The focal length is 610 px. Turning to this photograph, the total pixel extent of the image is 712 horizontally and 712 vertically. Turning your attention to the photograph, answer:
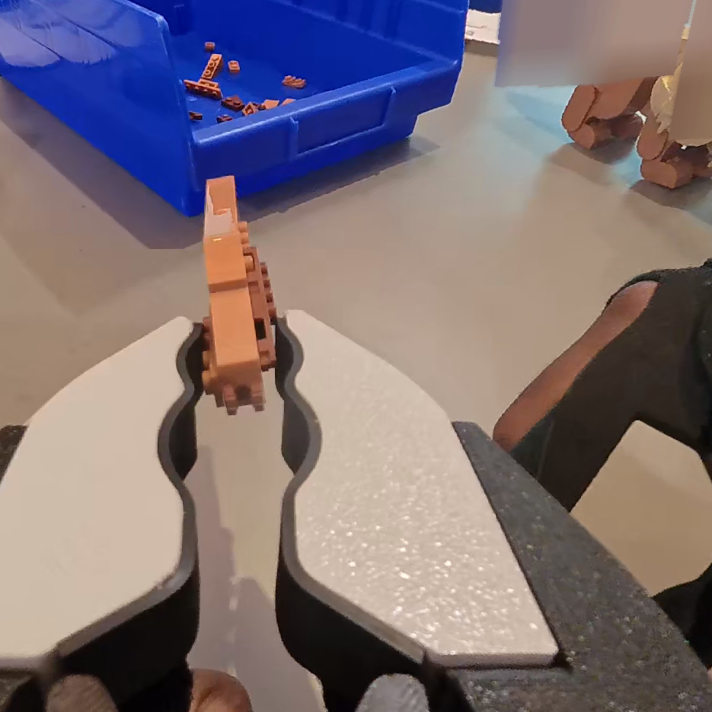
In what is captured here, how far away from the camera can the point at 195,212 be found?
324 mm

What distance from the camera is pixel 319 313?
28.5cm

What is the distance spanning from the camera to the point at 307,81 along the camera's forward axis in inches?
18.87

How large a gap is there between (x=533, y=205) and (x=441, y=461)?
325mm

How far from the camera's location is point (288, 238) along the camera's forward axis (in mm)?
327

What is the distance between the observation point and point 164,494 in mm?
79

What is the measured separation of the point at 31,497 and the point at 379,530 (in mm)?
46

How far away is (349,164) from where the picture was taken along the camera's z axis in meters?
0.397

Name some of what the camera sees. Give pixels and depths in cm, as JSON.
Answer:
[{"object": "grey bench", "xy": [460, 285], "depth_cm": 31.7}, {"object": "blue bin", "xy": [80, 47], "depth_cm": 31.5}]

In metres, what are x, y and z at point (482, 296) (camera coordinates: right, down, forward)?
(0.057, -0.029, 0.312)

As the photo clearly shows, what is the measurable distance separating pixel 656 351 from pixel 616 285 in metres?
0.201

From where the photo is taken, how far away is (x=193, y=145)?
28.1cm

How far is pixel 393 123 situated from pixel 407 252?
105 mm

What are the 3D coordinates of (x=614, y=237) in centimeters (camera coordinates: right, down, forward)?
(13.6, -6.6, 37.0)

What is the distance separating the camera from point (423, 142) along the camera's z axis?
1.419 ft
